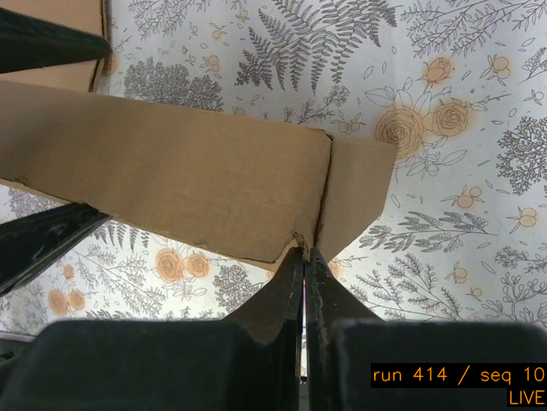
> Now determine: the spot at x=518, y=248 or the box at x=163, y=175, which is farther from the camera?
the spot at x=518, y=248
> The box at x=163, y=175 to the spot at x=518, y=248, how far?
roughly 10.6 inches
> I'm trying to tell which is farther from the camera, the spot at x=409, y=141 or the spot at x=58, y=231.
the spot at x=409, y=141
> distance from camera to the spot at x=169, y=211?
roughly 5.5 inches
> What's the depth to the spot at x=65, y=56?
roughly 6.8 inches
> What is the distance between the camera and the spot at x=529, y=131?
roughly 10.2 inches
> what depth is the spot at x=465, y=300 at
roughly 11.6 inches
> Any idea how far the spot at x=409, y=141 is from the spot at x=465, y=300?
roughly 5.5 inches
